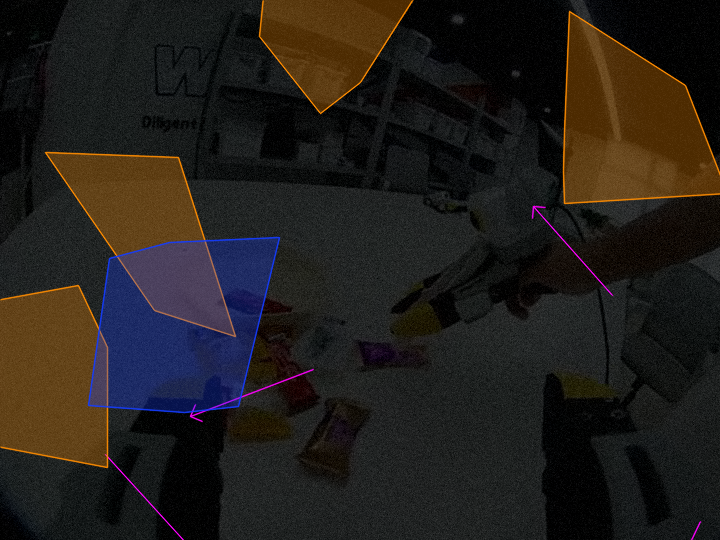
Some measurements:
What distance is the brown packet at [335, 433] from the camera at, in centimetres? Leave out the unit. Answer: 20.1
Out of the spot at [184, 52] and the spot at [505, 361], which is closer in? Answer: spot at [505, 361]
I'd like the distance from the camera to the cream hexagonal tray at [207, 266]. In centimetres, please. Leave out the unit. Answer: 39.9
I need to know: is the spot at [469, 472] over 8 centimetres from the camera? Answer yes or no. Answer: yes
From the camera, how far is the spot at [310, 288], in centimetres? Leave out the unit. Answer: 41.4
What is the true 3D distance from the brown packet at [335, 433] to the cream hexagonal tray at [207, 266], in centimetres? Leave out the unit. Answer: 31.6
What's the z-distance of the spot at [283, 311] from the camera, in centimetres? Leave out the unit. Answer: 33.8
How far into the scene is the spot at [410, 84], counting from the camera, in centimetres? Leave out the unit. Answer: 268.5
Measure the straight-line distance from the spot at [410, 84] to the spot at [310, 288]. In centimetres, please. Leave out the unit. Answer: 312.5
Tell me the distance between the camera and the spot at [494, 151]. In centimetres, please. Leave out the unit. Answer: 382.2
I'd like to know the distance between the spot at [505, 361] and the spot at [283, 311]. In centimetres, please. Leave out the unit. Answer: 30.0
